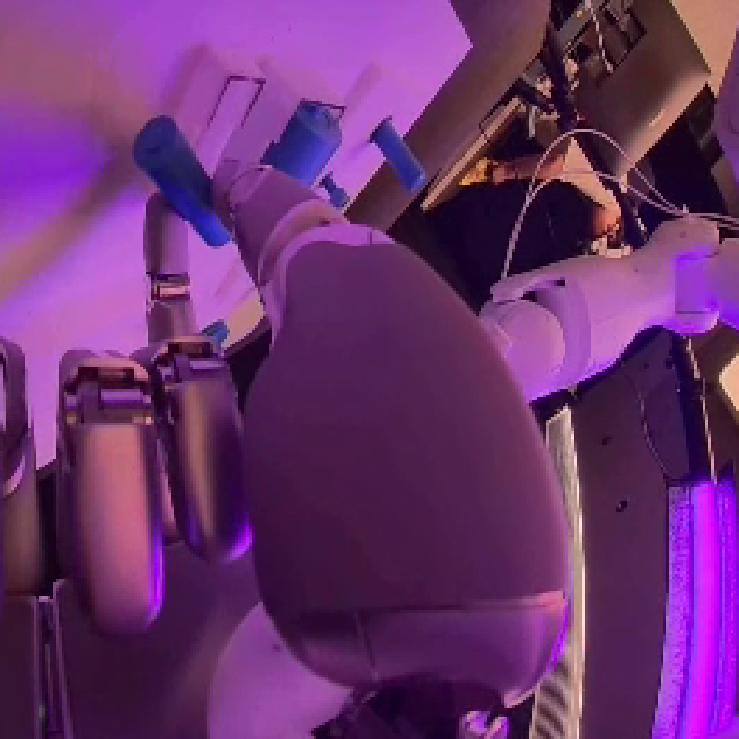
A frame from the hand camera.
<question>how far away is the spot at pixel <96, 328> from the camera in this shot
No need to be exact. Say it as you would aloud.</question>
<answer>Sixteen centimetres.</answer>
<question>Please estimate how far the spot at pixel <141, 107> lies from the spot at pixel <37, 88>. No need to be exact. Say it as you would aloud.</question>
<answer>Four centimetres.</answer>
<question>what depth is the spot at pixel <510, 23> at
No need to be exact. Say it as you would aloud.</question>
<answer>Thirty-three centimetres.</answer>
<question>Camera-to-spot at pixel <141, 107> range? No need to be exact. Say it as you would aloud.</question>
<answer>Eight centimetres.</answer>
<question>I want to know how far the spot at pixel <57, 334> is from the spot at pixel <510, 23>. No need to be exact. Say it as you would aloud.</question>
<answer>Forty-six centimetres.</answer>
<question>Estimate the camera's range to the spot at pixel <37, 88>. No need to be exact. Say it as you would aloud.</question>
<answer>Five centimetres.</answer>
